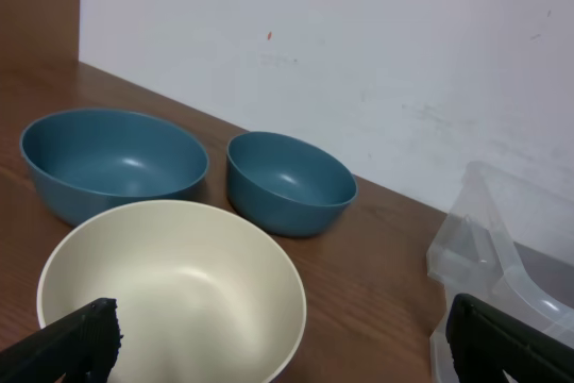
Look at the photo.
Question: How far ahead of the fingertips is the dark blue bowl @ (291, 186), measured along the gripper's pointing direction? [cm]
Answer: Roughly 38.3cm.

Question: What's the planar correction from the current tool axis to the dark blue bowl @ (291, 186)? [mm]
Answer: Right 22mm, down 141mm.

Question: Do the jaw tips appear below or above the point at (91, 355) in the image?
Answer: Above.

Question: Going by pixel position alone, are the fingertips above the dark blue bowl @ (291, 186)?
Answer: No.

